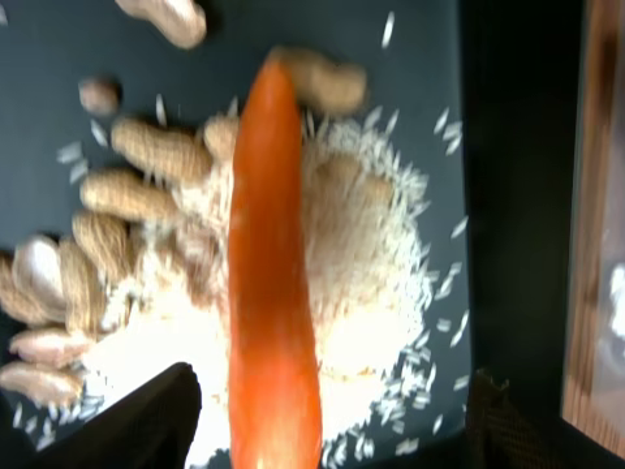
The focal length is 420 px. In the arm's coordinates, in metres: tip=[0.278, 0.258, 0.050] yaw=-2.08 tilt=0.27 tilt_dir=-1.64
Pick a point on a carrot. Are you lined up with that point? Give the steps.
Carrot: at (274, 369)
Where the gripper would land: (293, 284)
Error right in the picture ≈ -0.010 m
Error up in the picture ≈ -0.006 m
Picture right, in the arm's axes = (cos(yaw), sin(yaw)) = (cos(-2.08), sin(-2.08)) = (-0.487, -0.873)
Picture up, in the arm's axes = (-sin(yaw), cos(yaw)) = (0.873, -0.487)
Move = error right × picture right + error up × picture up = -0.010 × (-0.487, -0.873) + (-0.006) × (0.873, -0.487) = (0.000, 0.012) m
New position = tip + move = (0.278, 0.258) + (0.000, 0.012) = (0.278, 0.270) m
Distance to move = √(0.000² + 0.012²) = 0.012 m
Lined up (within 0.02 m)? 0.012 < 0.02, so yes
